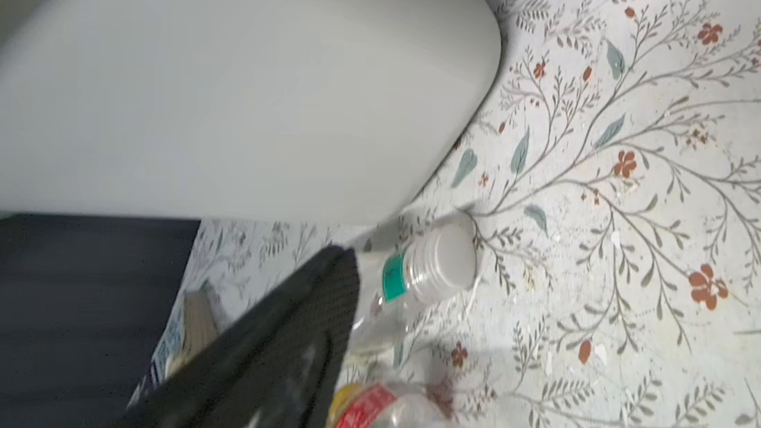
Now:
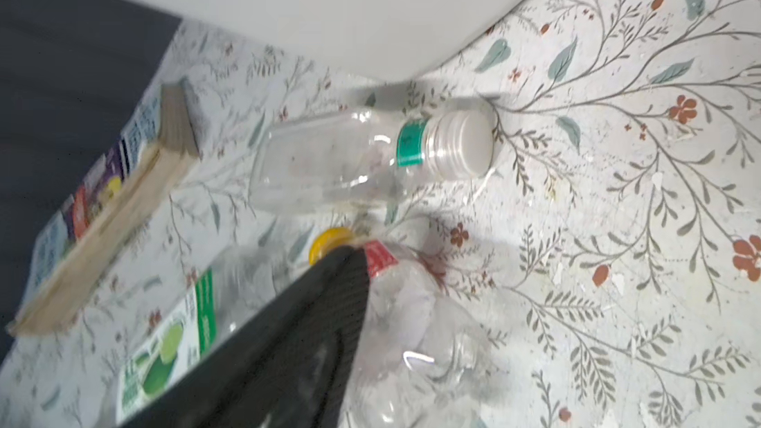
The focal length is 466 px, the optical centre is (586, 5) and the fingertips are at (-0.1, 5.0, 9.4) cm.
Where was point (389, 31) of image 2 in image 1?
[357, 175]
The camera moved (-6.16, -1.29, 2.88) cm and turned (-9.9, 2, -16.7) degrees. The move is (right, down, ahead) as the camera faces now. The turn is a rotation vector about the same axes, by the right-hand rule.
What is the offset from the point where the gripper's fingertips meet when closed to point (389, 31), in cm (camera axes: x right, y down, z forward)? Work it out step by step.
In image 1: (357, 175)
Lens distortion: small
Without the rotation = (357, 175) rotated by (9.9, -2, 16.7) degrees = (318, 19)
Shift in x = 318 - 389 = -71 px
Pixels from centre = 318 - 586 = -268 px
Depth = (focal length × move right - pixels from centre × move ahead) / shift = (466 × (-6.16) - (-268) × 2.88) / (-71) = (-2870.56 - (-771.84)) / (-71) = -2098.72 / (-71) = 29.6 cm
Right of the camera ≈ -12.5 cm
Down from the camera ≈ 1.5 cm
From the fingertips = (right, down, depth) - fingertips = (-12.5, 1.5, 29.6) - (-0.1, 5.0, 9.4) = (-12.4, -3.5, 20.2) cm
Would the fingertips close on that exact spot? no
